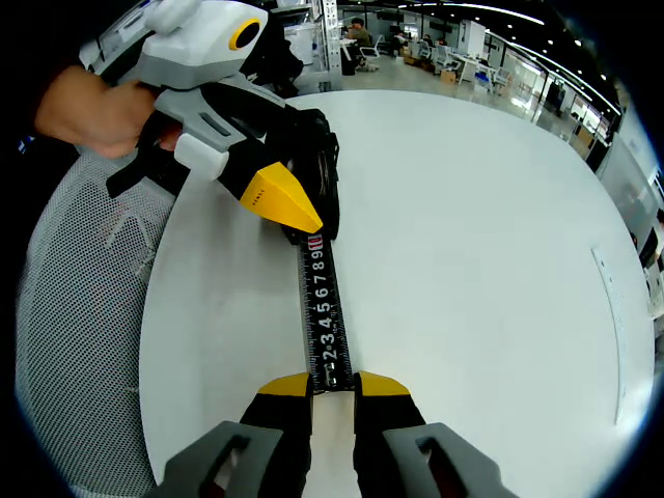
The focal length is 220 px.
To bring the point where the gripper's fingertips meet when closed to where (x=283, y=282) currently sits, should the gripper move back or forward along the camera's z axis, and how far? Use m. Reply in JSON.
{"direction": "forward", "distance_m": 0.034}

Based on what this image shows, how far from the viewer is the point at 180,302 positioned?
0.522 ft

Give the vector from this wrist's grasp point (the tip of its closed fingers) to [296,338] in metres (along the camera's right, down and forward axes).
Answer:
(-0.030, -0.011, 0.015)

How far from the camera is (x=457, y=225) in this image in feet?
0.551

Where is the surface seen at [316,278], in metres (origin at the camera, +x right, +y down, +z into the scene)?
(-0.010, 0.009, 0.130)

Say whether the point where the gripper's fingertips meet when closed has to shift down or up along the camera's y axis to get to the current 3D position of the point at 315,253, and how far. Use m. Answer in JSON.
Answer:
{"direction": "up", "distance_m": 0.068}

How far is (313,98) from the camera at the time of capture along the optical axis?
1.168 ft

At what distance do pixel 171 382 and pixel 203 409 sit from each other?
40mm

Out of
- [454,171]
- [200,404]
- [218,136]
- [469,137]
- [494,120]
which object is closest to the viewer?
[218,136]

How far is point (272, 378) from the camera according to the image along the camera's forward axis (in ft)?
0.421

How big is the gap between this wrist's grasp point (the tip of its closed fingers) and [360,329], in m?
0.027

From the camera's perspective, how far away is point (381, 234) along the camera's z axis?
172 millimetres

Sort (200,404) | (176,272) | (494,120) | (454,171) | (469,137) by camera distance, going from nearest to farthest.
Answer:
(200,404) → (176,272) → (454,171) → (469,137) → (494,120)

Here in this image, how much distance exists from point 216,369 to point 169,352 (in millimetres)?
54

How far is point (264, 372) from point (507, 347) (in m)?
0.178

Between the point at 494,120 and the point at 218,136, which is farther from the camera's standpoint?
the point at 494,120

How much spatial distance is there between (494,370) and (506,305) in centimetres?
5.3

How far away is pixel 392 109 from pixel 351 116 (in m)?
0.081

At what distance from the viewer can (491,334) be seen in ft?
0.410

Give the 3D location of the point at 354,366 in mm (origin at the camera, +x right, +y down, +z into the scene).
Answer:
(13, 66, 129)

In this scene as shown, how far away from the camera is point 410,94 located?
347 millimetres

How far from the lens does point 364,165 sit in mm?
215

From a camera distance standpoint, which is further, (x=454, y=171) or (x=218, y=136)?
(x=454, y=171)

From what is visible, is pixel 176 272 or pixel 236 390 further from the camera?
pixel 176 272

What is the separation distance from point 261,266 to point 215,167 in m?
0.089

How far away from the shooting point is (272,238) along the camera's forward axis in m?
0.180

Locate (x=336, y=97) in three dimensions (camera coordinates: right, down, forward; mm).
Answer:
(5, -332, 347)
